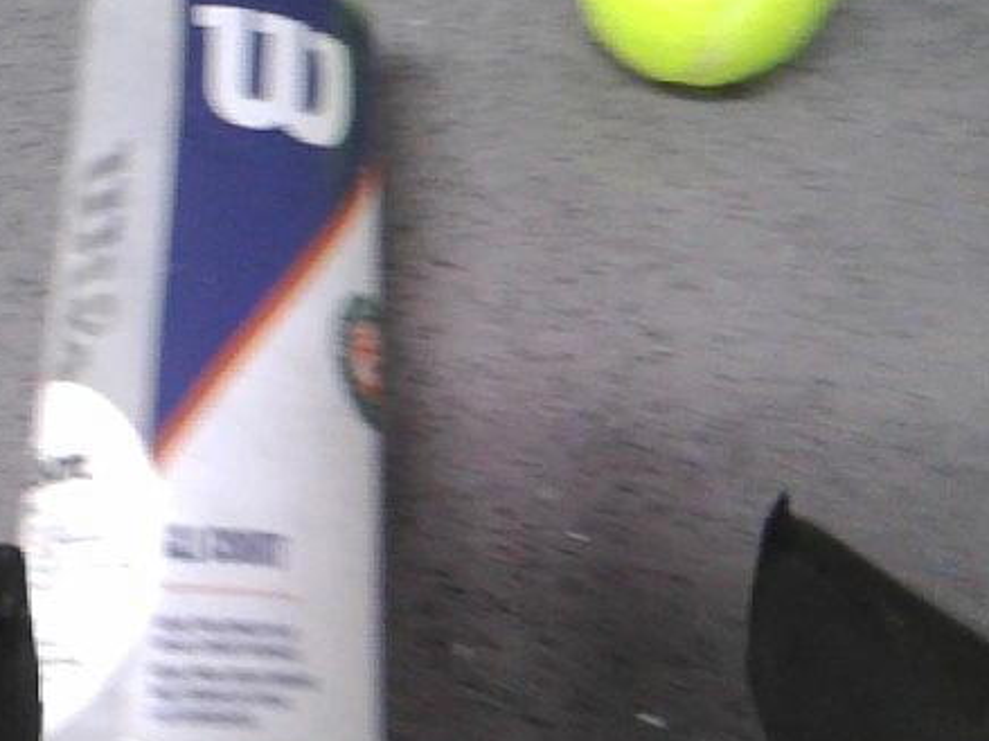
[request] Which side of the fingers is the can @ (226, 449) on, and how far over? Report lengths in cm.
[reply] 3 left
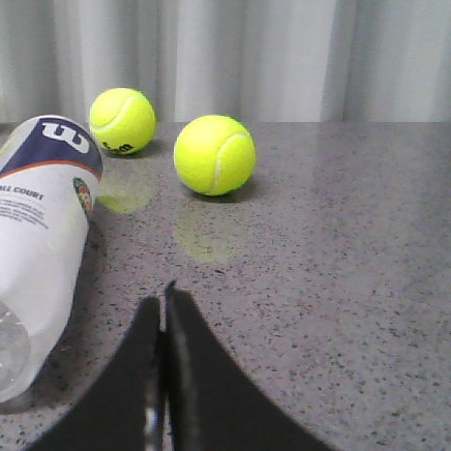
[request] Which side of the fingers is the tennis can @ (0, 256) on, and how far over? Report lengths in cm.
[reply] 7 left
